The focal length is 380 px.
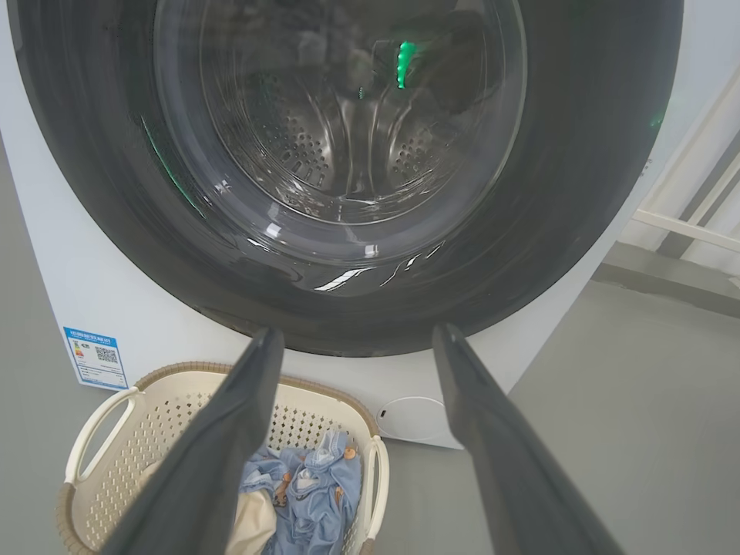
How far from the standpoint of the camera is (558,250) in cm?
32.3

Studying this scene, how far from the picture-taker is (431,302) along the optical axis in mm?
369

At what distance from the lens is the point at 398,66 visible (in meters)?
0.323

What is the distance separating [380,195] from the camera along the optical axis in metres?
0.394

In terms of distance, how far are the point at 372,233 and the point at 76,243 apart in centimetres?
30.4

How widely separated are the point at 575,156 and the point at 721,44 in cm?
14.1

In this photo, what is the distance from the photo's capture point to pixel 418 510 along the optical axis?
1.665 feet

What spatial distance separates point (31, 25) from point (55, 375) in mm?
473

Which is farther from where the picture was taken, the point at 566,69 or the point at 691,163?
the point at 691,163

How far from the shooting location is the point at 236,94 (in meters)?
0.340

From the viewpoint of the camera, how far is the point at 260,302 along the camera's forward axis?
0.376 meters

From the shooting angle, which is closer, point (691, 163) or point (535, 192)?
point (535, 192)

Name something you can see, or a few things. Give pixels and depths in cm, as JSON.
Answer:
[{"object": "door", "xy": [569, 193], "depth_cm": 30.4}, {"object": "basket", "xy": [106, 478], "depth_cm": 36.9}, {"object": "blue label", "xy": [95, 358], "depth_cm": 47.6}]

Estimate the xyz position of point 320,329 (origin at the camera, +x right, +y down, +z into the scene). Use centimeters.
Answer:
(-5.0, 5.4, 38.8)

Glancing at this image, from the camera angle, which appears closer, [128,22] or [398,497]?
[128,22]

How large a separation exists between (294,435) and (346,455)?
3.96 inches

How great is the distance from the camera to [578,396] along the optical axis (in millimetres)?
758

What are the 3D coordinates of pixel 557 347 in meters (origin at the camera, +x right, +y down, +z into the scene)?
(0.430, 0.161, 0.871)
